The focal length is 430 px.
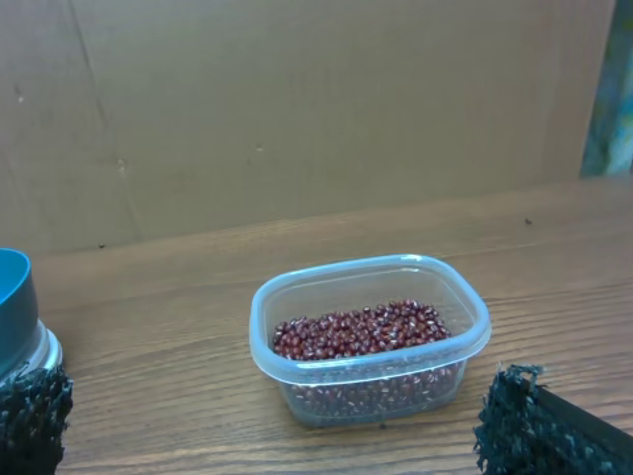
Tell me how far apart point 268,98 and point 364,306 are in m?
0.321

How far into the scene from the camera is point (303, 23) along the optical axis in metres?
0.520

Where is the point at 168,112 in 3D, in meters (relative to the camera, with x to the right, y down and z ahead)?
(-0.194, -0.163, 0.544)

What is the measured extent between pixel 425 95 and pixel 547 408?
22.03 inches

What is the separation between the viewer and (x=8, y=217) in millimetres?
572

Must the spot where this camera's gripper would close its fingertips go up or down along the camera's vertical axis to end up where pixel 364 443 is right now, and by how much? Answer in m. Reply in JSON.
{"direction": "down", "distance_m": 0.104}

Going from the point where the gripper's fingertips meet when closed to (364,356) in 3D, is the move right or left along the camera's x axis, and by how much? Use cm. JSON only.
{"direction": "right", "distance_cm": 3.7}

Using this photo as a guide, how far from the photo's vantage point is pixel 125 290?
1.616 feet

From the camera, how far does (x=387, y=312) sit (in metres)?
0.356

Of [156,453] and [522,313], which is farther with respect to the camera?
[522,313]

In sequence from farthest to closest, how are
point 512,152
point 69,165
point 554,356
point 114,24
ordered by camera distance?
point 512,152 > point 69,165 > point 114,24 > point 554,356

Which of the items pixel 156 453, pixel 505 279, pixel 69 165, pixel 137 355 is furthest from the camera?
pixel 69 165

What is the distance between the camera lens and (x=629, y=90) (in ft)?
2.039

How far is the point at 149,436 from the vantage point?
30.7cm

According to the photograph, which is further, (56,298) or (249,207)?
(249,207)

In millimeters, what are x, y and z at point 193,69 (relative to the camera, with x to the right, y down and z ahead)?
(-155, -211, 525)

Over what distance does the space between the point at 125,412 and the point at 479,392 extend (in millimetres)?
271

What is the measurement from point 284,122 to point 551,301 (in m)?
0.373

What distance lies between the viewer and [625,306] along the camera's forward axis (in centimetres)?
39.7

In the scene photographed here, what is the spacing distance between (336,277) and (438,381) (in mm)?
112

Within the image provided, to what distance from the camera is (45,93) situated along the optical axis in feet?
1.676

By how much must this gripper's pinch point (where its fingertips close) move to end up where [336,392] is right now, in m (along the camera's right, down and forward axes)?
(0.021, 0.064, 0.179)

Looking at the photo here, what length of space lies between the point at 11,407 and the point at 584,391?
355 millimetres

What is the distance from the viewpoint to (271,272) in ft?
1.645

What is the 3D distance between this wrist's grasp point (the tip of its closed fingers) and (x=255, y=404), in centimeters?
25.4

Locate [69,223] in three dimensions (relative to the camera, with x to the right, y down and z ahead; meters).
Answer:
(-0.358, -0.020, 0.591)

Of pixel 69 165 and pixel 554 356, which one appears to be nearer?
pixel 554 356
